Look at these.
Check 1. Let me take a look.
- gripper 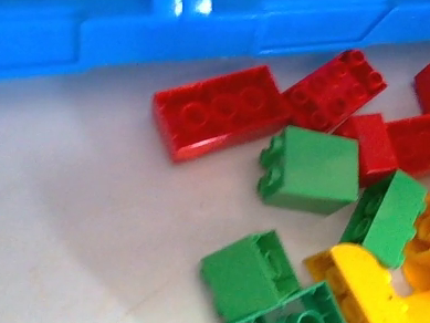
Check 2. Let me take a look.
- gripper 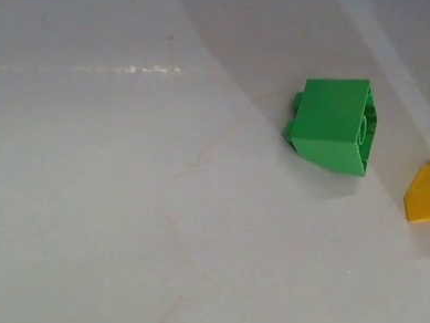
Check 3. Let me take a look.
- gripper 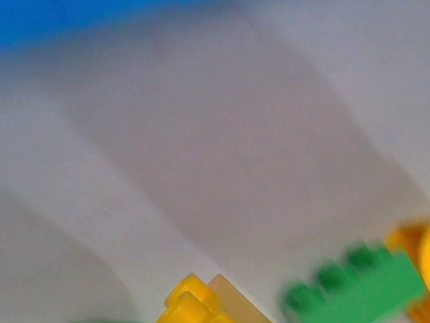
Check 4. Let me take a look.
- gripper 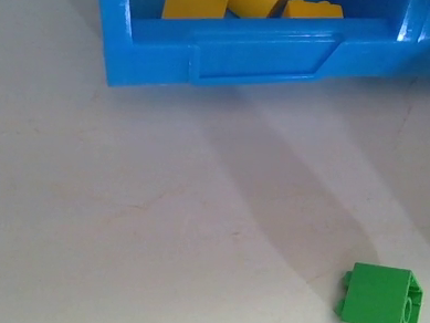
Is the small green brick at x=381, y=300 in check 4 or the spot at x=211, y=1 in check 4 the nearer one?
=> The small green brick at x=381, y=300 in check 4.
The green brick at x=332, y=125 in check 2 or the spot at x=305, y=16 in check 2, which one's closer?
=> The green brick at x=332, y=125 in check 2.
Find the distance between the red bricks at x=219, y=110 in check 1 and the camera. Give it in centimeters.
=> About 22.0 cm.
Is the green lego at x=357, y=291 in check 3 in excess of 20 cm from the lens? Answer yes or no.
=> No.
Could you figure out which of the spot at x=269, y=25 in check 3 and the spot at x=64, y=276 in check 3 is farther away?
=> The spot at x=269, y=25 in check 3.
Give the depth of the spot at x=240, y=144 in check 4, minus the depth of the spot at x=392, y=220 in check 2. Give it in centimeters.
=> 3.5 cm.
